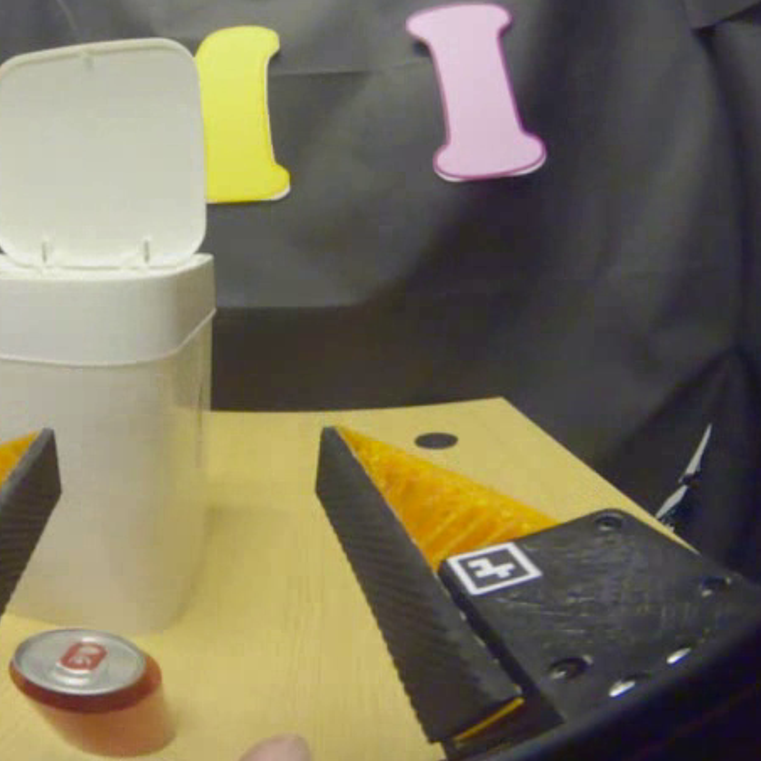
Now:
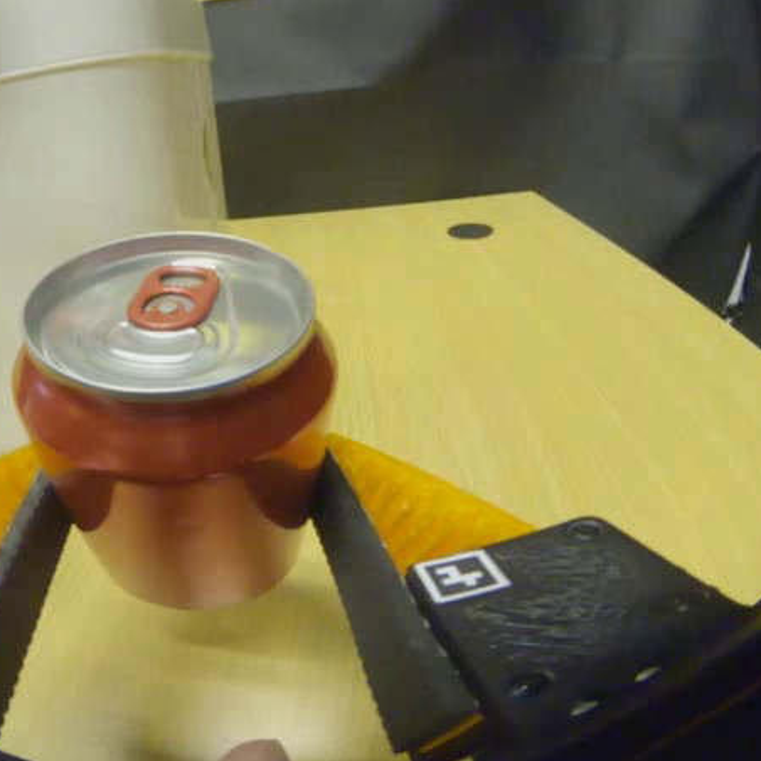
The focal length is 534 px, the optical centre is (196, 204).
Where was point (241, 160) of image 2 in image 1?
[229, 364]
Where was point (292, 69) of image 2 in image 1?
[284, 278]
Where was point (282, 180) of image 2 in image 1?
[264, 380]
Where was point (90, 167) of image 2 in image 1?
[95, 447]
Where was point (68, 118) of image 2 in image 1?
[81, 407]
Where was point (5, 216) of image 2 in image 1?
hidden
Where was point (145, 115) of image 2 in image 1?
[150, 407]
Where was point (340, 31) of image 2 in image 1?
[336, 244]
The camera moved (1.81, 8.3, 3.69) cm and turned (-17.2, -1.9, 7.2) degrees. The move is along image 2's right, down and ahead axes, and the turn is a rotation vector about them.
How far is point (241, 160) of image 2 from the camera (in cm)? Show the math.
Same point in image 1: (229, 364)
Lens distortion: too large to triangulate
Estimated depth ≈ 74.5 cm
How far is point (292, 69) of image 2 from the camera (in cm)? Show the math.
Same point in image 1: (284, 278)
Lens distortion: too large to triangulate
Estimated depth ≈ 68.8 cm
